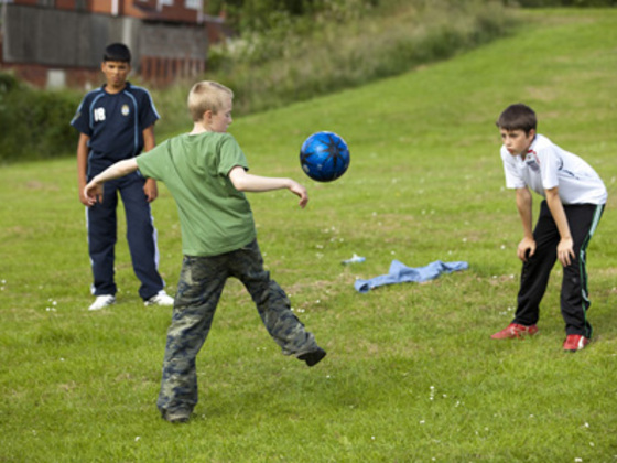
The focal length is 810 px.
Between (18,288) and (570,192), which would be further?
(18,288)

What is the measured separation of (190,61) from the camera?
4558cm

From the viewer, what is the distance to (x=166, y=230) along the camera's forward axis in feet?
47.2

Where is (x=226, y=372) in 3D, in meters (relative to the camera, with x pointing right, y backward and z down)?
(-0.69, -6.82, 1.19)

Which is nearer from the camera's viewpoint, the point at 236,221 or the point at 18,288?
the point at 236,221

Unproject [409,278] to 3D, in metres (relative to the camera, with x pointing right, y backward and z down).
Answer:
(1.16, -9.29, 0.54)

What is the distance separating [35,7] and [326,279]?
33314mm

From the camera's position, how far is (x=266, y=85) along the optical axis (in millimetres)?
33294

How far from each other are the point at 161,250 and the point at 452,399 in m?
7.83

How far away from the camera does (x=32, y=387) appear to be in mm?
6696

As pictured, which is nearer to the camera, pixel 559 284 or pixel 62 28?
pixel 559 284

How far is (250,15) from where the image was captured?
153 feet

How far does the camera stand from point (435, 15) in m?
36.7

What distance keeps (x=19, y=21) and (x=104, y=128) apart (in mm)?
32333

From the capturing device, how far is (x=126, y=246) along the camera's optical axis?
531 inches

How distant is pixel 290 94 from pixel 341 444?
28800 mm

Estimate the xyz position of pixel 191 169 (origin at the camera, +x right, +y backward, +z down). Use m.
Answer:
(-0.83, -5.73, -0.44)

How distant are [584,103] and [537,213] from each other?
49.7 ft

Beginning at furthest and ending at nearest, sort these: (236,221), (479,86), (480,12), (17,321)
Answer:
(480,12) > (479,86) > (17,321) > (236,221)

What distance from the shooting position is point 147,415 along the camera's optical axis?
19.5ft

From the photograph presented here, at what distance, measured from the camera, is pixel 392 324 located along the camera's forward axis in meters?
7.87

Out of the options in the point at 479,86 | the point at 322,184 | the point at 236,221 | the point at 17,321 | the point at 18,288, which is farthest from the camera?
the point at 479,86

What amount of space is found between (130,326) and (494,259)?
15.2 ft
